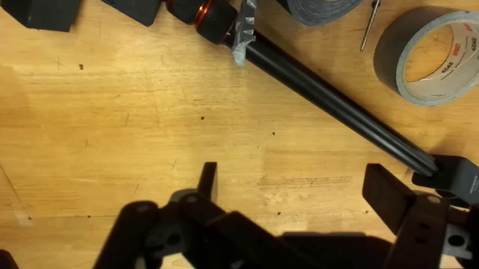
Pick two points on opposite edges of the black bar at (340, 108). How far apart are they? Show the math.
True span ~ 2.5 cm
Edges: (334, 117), (348, 98)
Span in the image = sqrt((348 - 334)**2 + (117 - 98)**2) = 24 px
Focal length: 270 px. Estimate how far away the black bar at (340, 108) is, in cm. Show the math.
Depth = focal length * true span / span in the image = 270 * 2.5 / 24 = 28.1 cm
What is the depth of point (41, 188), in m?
0.383
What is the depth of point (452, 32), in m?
0.299
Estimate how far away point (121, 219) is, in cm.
10.1
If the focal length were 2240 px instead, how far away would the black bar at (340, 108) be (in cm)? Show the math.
Depth = focal length * true span / span in the image = 2240 * 2.5 / 24 = 233.3 cm
